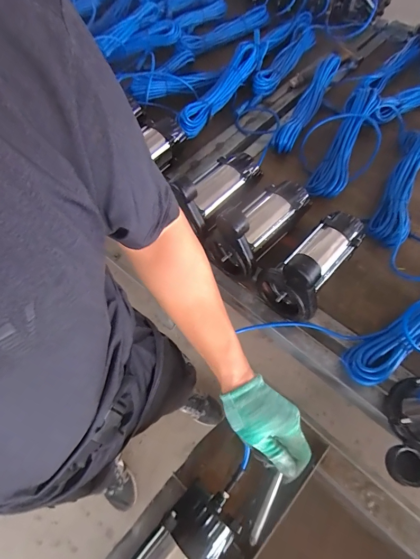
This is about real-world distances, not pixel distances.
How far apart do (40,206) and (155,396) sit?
44.5 cm

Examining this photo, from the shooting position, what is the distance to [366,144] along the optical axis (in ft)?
2.79

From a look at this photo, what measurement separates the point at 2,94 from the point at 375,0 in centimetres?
118.8

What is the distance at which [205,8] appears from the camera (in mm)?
1139

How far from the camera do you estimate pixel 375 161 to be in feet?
2.77

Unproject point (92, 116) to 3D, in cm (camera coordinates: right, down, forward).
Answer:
(-8.4, -11.6, 22.7)

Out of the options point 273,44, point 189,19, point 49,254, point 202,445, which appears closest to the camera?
point 49,254

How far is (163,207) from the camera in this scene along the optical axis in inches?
15.04

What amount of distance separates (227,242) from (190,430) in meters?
0.94

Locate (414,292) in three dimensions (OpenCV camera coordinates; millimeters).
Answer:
(417, 26, 652)

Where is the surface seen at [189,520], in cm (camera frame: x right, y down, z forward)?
(-2.7, 31.5, 41.8)

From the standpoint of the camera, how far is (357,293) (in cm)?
66.5

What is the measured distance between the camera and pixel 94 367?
0.31 meters

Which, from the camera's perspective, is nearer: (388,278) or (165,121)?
(388,278)

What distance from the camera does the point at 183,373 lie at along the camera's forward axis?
0.73m

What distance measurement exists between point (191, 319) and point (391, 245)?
49.3cm

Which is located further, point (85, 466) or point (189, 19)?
point (189, 19)

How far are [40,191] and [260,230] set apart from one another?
479 mm

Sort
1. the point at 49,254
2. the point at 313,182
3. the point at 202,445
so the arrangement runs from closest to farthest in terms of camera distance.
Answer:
the point at 49,254 → the point at 202,445 → the point at 313,182

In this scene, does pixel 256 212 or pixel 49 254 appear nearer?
pixel 49 254

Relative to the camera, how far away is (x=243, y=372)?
41.3cm

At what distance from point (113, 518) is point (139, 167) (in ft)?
4.25

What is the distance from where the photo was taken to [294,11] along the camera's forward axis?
1048 millimetres
